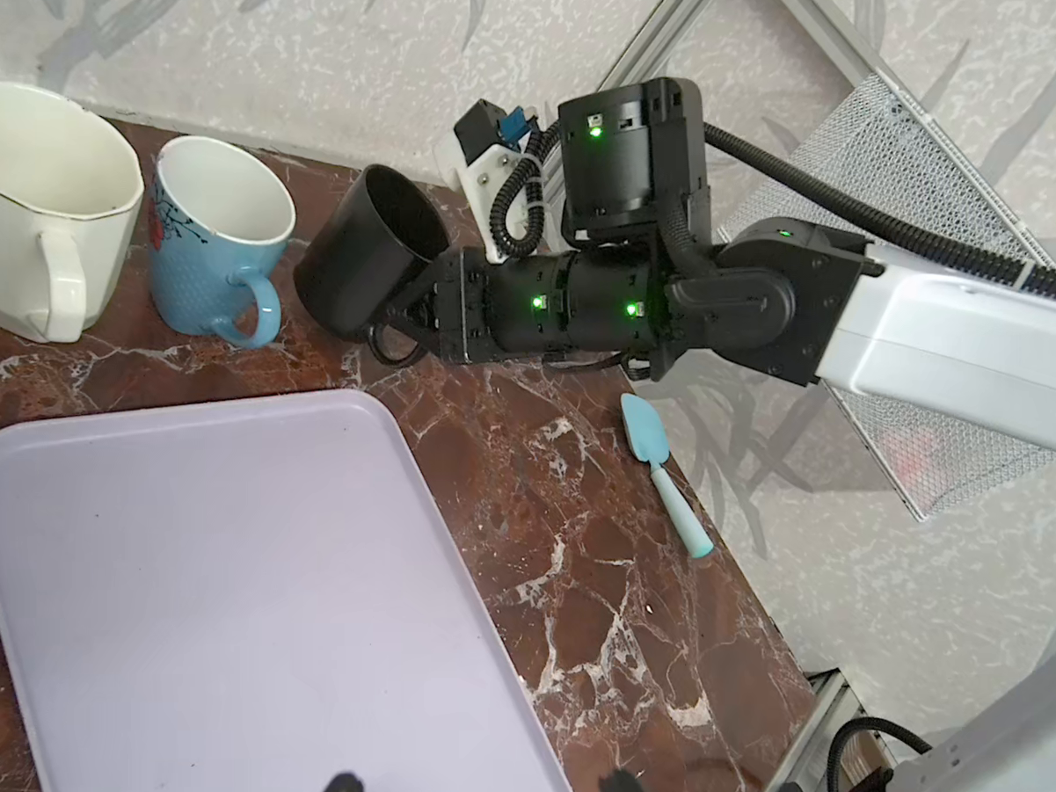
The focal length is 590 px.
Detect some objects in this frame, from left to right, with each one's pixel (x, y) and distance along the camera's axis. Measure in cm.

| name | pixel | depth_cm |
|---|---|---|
| light blue cup | [221, 221] | 40.6 |
| light blue spatula | [647, 436] | 70.3 |

